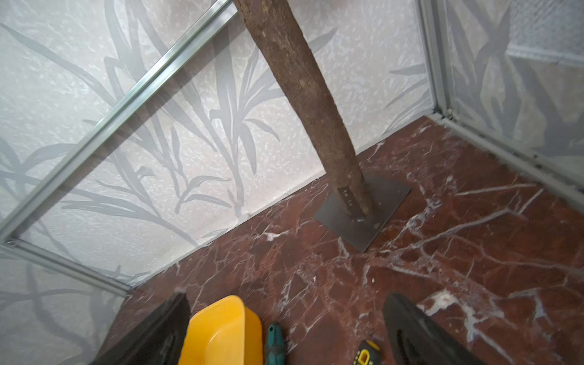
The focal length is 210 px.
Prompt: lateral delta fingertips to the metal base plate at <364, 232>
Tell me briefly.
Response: 5.6 in right.

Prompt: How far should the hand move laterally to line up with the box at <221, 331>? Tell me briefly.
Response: Maybe 5.1 in left.

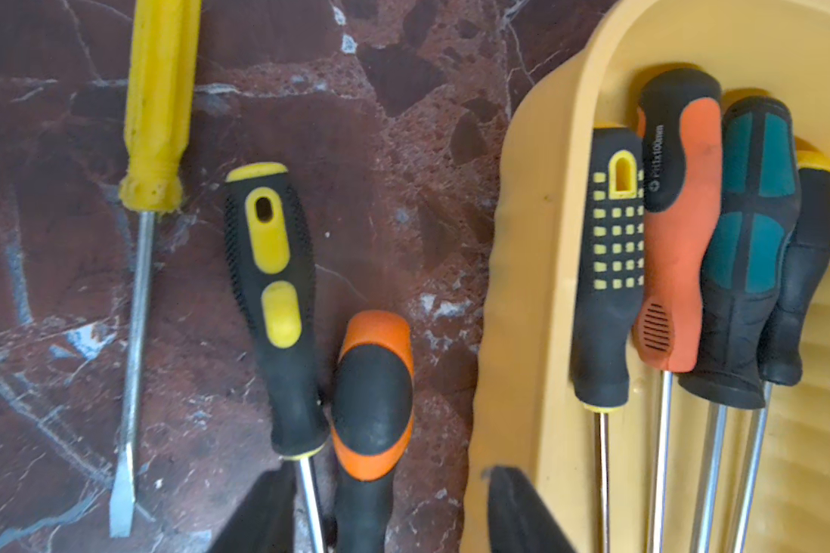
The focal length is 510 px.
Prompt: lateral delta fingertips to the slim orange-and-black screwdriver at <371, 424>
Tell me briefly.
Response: 0.2 in left.

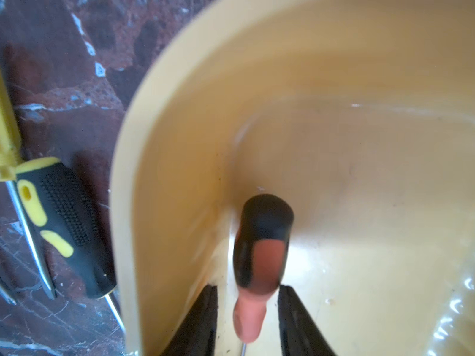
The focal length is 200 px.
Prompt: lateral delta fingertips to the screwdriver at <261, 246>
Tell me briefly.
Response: 0.2 in right.

